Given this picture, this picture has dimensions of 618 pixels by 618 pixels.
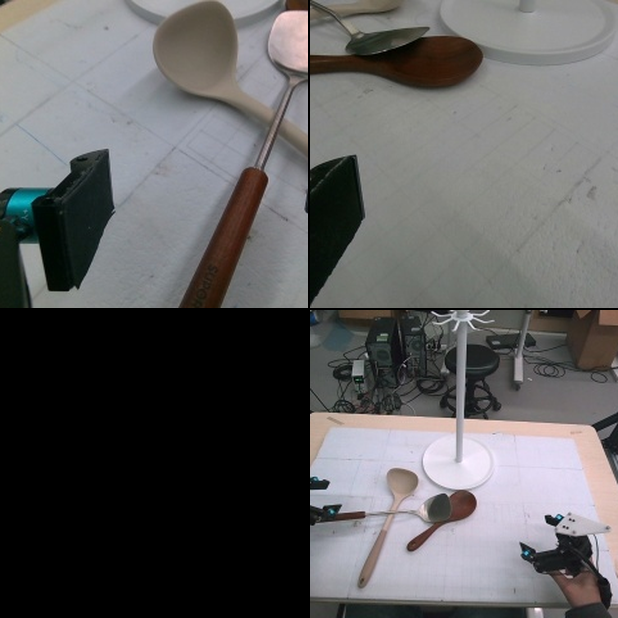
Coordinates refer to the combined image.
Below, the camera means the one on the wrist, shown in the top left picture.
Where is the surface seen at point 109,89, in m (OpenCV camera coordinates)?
(-0.041, -0.061, 0.268)

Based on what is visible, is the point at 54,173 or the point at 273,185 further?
the point at 54,173

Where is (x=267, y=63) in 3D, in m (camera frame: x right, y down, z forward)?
(0.113, -0.090, 0.266)

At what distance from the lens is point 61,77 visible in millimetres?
283

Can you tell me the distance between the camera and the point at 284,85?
0.816 feet

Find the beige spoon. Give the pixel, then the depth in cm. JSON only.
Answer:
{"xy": [199, 44], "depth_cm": 24.7}

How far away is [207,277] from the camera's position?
0.137 meters

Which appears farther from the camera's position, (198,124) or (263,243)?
(198,124)

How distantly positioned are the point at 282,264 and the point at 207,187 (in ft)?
0.232

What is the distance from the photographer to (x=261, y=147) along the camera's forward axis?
0.710 ft

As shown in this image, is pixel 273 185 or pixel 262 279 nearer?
pixel 262 279

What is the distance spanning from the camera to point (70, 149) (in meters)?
0.235

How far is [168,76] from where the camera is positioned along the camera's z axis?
0.229 metres

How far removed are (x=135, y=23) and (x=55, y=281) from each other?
0.308 m

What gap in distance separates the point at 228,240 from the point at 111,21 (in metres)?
0.285

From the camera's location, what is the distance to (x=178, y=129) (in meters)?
0.234

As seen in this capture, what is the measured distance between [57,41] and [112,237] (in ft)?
0.760

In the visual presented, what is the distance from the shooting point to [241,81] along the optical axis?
0.841ft

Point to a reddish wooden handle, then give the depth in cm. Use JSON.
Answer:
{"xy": [231, 231], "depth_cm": 14.8}
